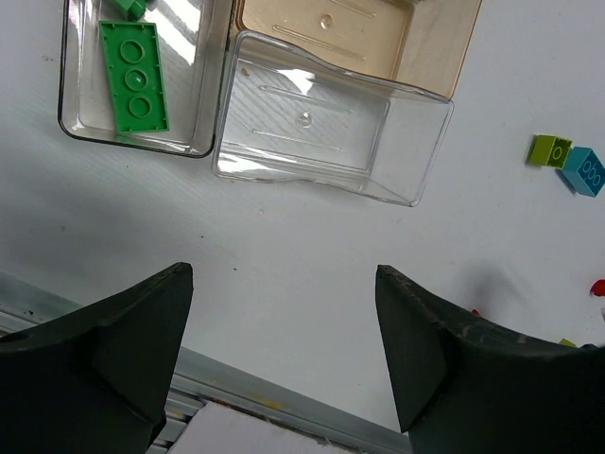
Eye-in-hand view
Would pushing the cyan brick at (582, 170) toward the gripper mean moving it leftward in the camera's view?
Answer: Yes.
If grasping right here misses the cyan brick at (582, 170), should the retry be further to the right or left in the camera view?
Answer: Right.
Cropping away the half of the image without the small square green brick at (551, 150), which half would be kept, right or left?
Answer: Right.
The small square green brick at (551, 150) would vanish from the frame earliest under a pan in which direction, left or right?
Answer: Left.
